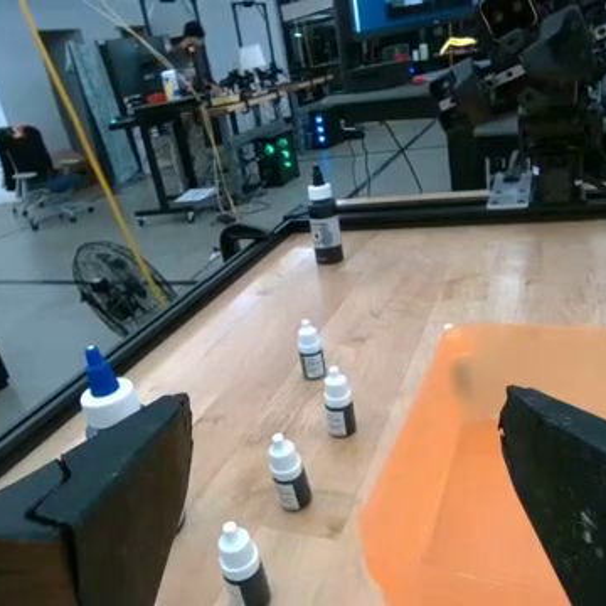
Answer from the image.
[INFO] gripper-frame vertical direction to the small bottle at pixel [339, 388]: down
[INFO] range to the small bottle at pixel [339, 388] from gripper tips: 249 mm
